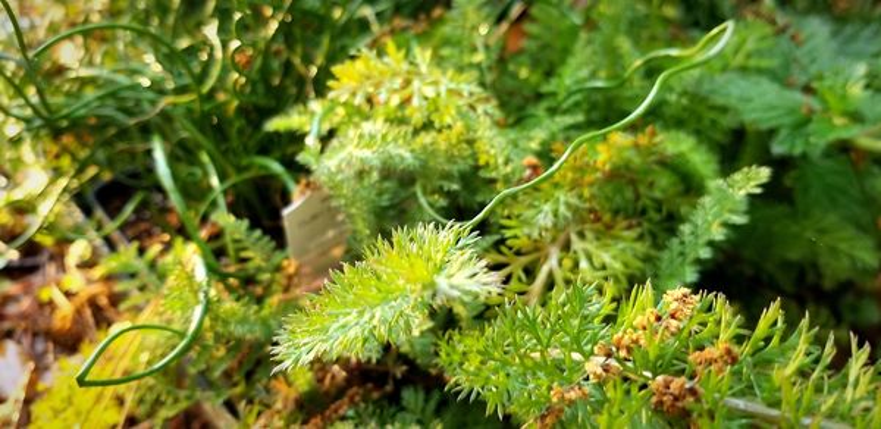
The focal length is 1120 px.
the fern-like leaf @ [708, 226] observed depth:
482mm
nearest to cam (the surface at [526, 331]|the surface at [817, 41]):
the surface at [526, 331]
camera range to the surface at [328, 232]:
538mm
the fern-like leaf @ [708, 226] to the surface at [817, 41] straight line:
197mm
